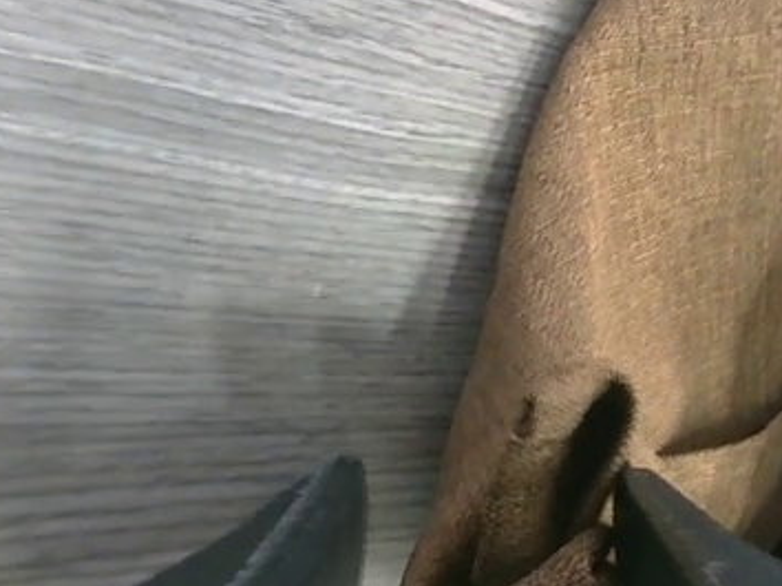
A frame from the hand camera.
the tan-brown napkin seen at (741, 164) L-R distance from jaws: Right by 2.2 inches
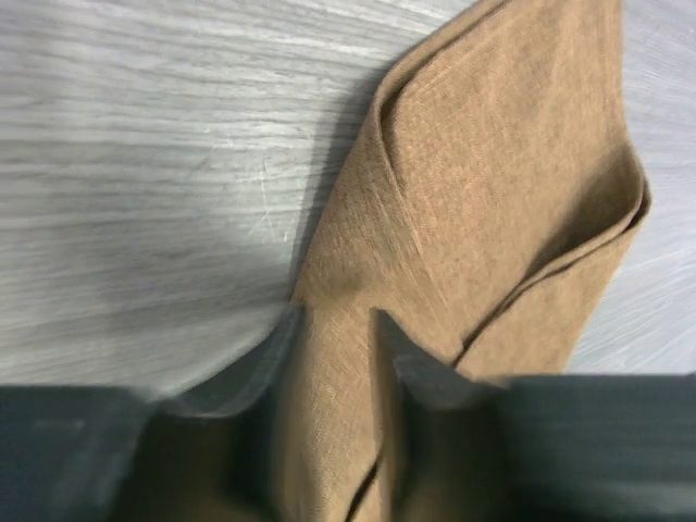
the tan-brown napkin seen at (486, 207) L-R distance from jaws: Right by 2.7 inches
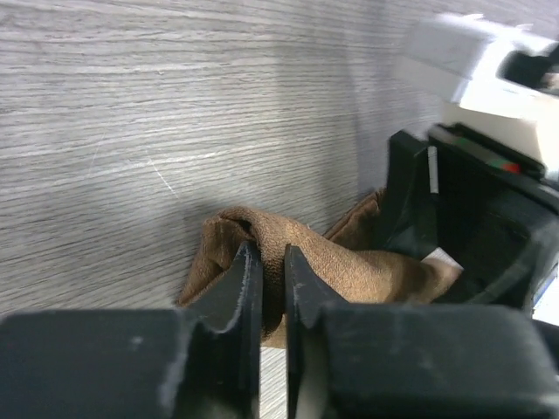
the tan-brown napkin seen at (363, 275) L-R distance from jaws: Right by 1.8 inches
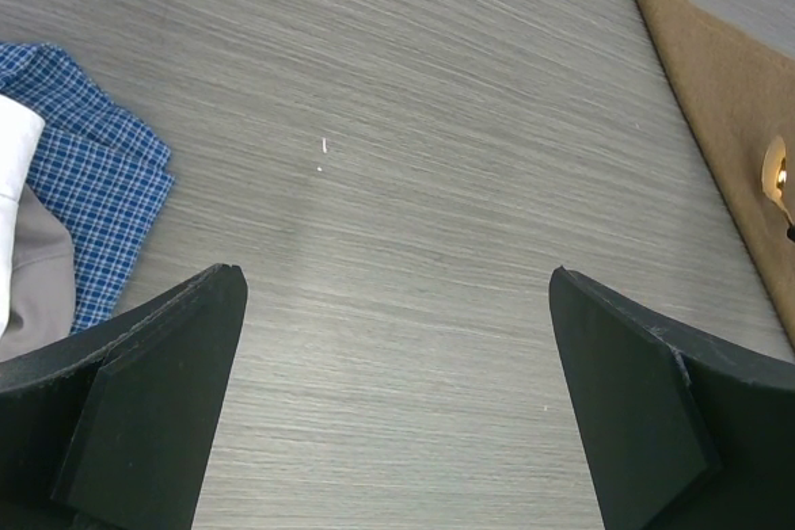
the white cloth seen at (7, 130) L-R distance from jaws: Left by 7.8 inches
